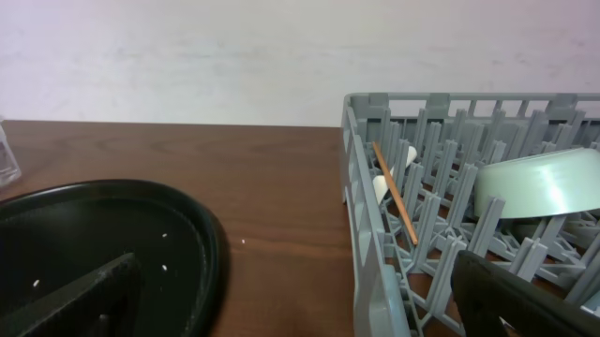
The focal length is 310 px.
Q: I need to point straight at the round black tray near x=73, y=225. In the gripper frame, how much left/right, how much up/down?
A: left 274 millimetres, then down 146 millimetres
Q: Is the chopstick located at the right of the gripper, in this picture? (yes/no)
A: yes
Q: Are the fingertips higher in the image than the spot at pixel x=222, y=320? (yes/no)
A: yes
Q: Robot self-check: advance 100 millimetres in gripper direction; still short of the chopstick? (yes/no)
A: yes
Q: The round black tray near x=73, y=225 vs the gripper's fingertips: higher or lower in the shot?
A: higher
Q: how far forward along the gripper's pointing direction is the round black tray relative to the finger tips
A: 231 millimetres
